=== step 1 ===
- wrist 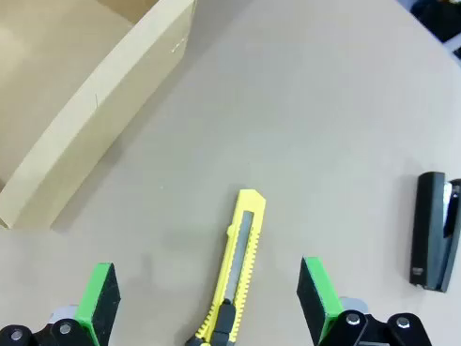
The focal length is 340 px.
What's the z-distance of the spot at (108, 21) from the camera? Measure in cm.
Its depth is about 26.6 centimeters.
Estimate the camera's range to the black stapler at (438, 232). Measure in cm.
28.6 centimeters.
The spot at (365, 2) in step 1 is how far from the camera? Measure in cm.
Close to 33.9 centimeters.
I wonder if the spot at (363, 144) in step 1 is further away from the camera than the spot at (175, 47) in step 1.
yes
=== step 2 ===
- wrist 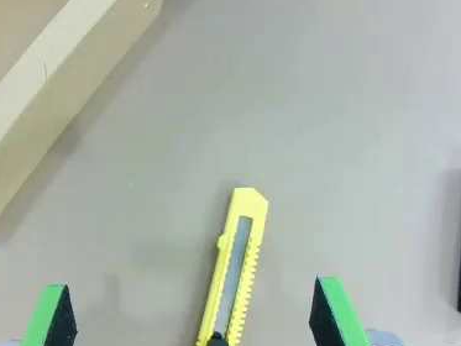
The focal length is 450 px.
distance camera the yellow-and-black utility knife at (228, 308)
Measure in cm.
The camera is 25.8 centimeters from the yellow-and-black utility knife at (228, 308).
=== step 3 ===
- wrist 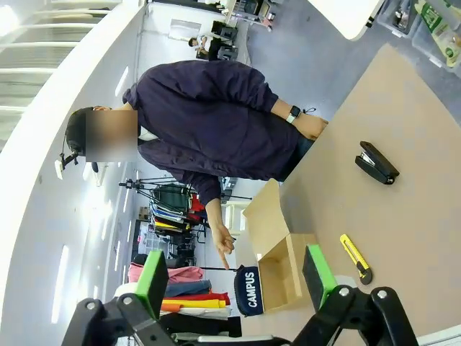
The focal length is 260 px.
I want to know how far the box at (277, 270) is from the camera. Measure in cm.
It's about 86.8 centimeters away.
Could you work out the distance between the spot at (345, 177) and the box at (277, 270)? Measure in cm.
I get 42.7 centimeters.
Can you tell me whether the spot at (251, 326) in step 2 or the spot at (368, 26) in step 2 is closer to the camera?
The spot at (251, 326) in step 2, it seems.
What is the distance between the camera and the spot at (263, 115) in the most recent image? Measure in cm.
About 90.7 centimeters.
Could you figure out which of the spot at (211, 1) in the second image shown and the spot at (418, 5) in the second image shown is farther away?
The more distant is the spot at (418, 5) in the second image shown.
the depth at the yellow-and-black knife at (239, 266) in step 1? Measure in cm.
I'd say 26.0 centimeters.
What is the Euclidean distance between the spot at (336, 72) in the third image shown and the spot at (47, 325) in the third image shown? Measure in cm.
About 424.0 centimeters apart.
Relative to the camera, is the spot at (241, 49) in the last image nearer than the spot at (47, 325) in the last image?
no
